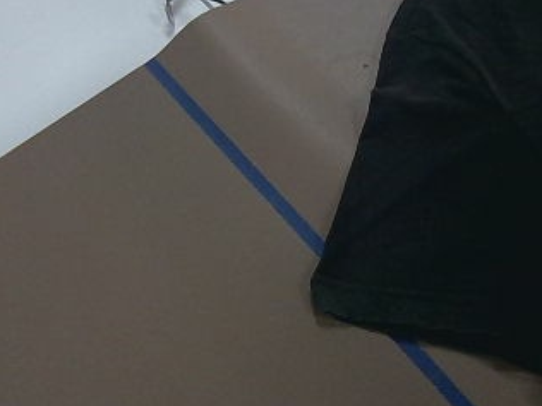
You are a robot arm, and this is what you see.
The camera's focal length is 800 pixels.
Between the point at [232, 244] and the point at [232, 321], how far is it, in centimetres?
5.3 cm
Between the point at [259, 185] and the point at [33, 316], how far is it, in centimetres?
17.1 cm
Between the point at [240, 0] and the point at [484, 300], how far is it, in centimetres?
30.3 cm
